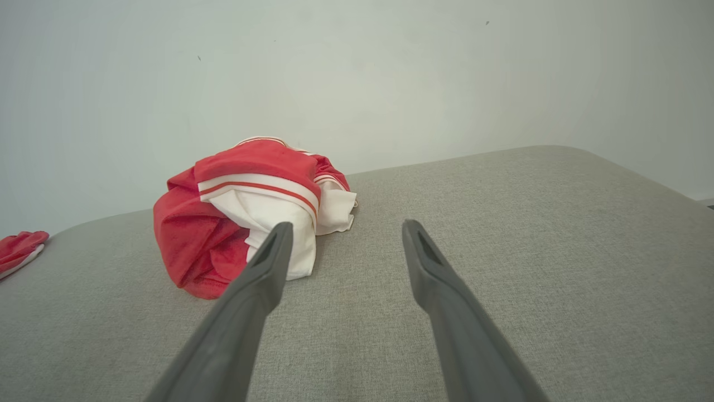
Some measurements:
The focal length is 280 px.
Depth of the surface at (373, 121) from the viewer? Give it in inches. Roughly 24.0in
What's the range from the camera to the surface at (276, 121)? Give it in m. Roughly 0.615m
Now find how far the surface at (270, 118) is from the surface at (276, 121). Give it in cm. Roughly 1.6cm
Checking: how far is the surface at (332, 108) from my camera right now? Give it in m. Roughly 0.598m
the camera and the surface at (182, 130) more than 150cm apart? No
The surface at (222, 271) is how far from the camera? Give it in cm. Roughly 25.6cm
